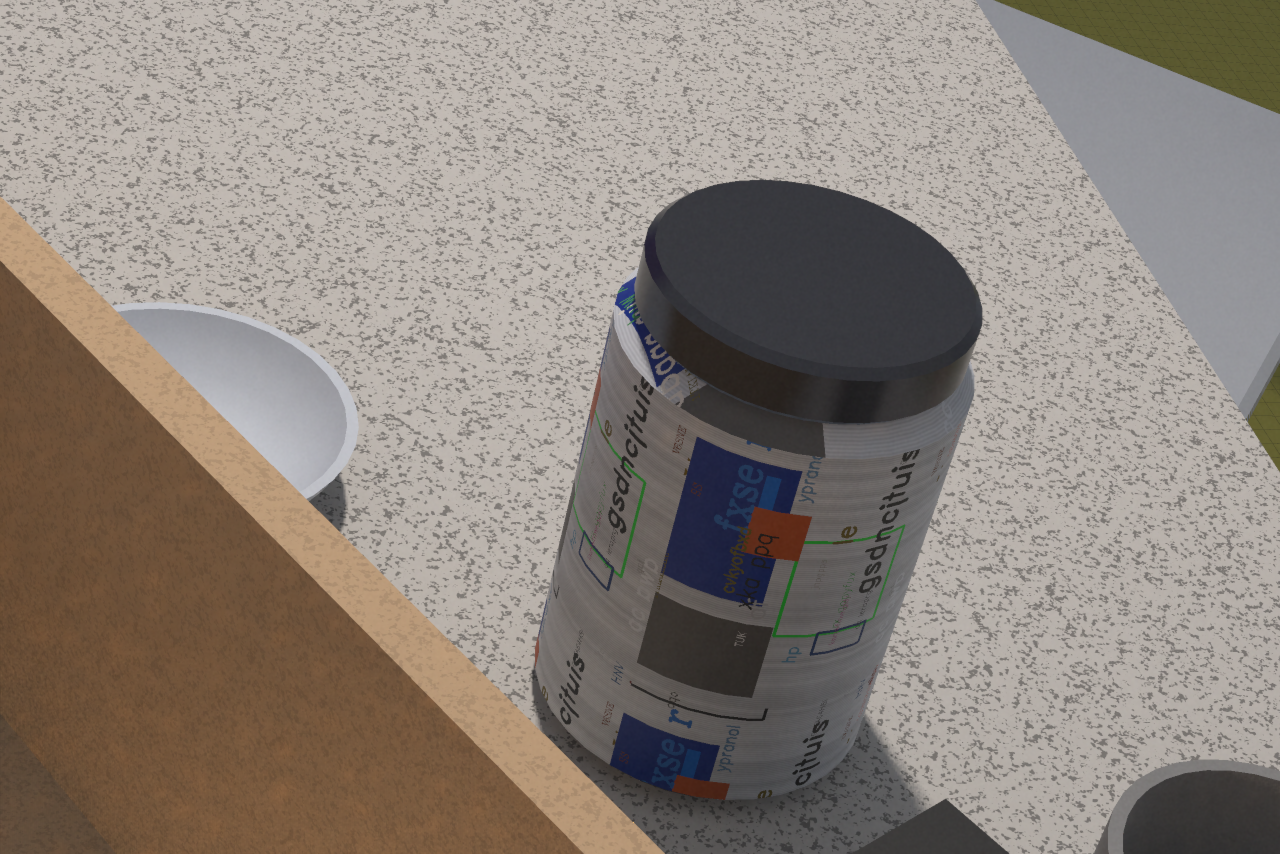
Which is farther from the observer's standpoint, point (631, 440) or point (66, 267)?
point (631, 440)

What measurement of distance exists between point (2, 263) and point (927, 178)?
423 mm

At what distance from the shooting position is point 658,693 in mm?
560

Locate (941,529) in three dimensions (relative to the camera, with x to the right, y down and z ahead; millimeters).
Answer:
(84, 29, 687)

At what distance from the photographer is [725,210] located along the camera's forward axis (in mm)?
549

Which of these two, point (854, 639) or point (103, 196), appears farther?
point (103, 196)

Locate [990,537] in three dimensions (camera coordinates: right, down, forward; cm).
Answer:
(9.8, 3.1, 68.9)

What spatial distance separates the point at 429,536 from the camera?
641 mm

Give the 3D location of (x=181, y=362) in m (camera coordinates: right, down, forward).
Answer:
(-0.123, -0.017, 0.662)

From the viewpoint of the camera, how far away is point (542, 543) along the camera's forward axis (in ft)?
2.12

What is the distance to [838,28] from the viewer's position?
923 millimetres

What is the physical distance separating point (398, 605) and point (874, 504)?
0.441 feet

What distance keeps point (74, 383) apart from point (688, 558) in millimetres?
138

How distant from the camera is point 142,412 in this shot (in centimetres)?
46.5

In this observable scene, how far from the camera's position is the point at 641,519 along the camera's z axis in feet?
1.77

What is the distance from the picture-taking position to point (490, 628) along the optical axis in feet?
2.02

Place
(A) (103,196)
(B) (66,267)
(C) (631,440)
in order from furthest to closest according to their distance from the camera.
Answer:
(A) (103,196) > (C) (631,440) > (B) (66,267)

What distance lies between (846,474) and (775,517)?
18mm

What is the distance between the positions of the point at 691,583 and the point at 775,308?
2.55 inches

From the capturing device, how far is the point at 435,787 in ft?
1.39

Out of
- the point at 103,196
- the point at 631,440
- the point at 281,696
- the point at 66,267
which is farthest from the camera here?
the point at 103,196

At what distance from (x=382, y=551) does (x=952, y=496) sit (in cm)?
16.9
